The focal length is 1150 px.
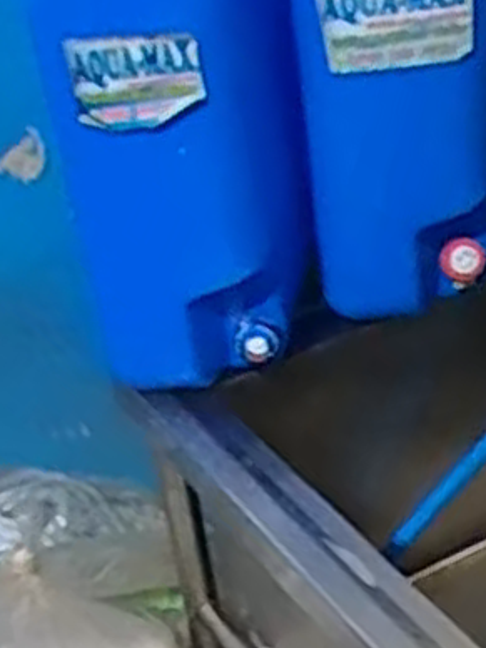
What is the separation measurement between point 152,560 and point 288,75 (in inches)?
21.60

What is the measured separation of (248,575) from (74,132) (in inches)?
22.14

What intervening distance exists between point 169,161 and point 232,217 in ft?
0.238

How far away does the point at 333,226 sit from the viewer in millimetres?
1104

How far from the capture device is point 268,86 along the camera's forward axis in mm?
996

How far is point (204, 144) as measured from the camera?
947 millimetres

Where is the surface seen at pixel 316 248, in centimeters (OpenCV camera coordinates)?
(7.1, -7.1, 111.7)

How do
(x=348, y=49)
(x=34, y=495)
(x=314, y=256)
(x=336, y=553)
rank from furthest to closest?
(x=34, y=495) → (x=314, y=256) → (x=348, y=49) → (x=336, y=553)

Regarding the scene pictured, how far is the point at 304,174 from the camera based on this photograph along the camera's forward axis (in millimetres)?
1083

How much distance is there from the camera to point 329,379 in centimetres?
129.2

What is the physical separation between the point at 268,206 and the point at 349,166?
0.104 meters

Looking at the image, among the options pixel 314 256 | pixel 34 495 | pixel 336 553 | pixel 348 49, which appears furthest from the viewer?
pixel 34 495

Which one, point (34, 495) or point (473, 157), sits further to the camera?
point (34, 495)

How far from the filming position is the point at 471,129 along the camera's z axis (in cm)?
103.2

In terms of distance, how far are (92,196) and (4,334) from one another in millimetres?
408

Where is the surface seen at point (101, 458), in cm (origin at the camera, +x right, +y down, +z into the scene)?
(-17.9, 16.9, 144.0)

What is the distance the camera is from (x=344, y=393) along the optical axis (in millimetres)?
1293

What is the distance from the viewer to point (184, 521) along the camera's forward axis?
1242 millimetres

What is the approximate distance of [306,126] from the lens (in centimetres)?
105.8

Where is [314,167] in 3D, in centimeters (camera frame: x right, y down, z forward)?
(6.6, -14.1, 107.6)

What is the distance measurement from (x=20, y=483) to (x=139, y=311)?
39.8 cm

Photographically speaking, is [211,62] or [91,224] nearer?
[211,62]
